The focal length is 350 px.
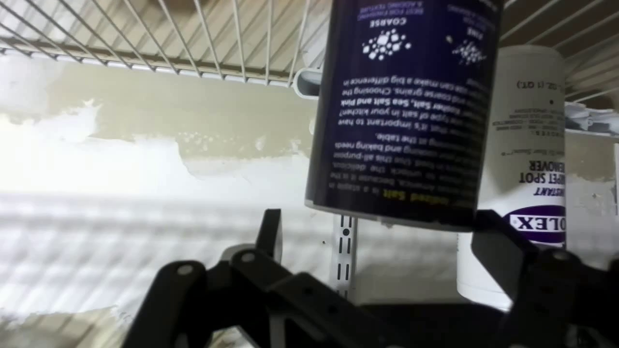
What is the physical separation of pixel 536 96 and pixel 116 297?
462 millimetres

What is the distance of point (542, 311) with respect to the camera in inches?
3.26

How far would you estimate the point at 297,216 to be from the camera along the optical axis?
443 mm

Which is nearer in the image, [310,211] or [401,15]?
[401,15]

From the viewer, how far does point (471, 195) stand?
0.14 m

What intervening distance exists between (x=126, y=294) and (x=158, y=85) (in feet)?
0.81

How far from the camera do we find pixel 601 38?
0.892 feet

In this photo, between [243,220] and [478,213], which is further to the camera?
[243,220]

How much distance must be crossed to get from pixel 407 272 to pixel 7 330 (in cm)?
46.5

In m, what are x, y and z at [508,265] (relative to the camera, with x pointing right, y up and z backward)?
(0.073, -0.033, -0.131)

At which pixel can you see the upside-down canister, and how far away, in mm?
(405, 116), 133 mm

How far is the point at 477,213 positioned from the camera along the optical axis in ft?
0.50

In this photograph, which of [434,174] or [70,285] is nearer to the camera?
[434,174]

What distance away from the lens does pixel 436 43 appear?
13.2cm

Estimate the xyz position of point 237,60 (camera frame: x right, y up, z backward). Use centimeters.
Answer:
(-9.4, 14.7, -45.0)

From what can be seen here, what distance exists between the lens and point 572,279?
99 mm

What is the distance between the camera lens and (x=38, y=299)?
39.5 centimetres

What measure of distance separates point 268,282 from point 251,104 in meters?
0.37
